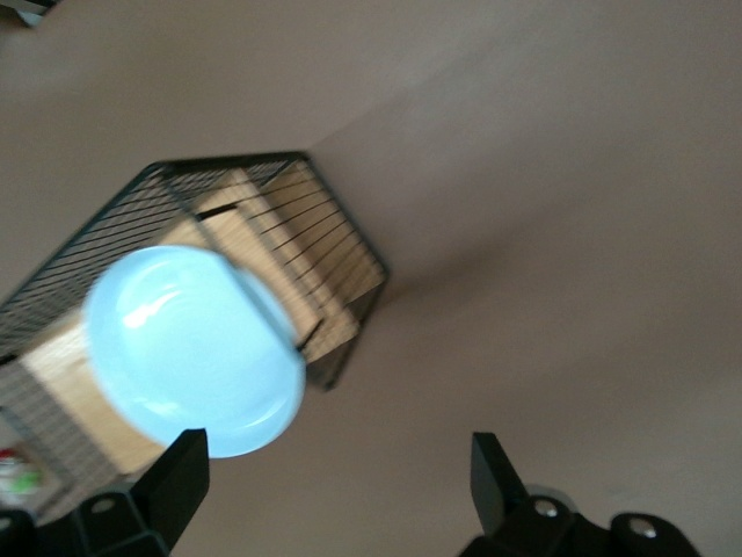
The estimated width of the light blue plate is 7.0 in.
